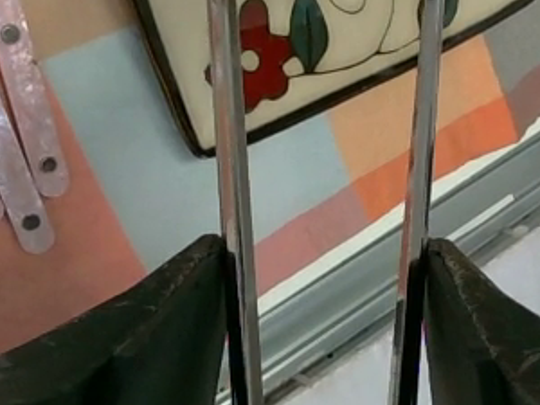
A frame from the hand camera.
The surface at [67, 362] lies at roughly 85 mm from the camera.
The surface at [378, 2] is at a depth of 305 mm.
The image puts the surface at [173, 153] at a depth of 281 mm.
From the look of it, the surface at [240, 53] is 272 mm from the camera.
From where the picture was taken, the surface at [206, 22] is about 265 mm away.
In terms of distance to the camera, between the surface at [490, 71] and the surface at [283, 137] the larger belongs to the surface at [490, 71].
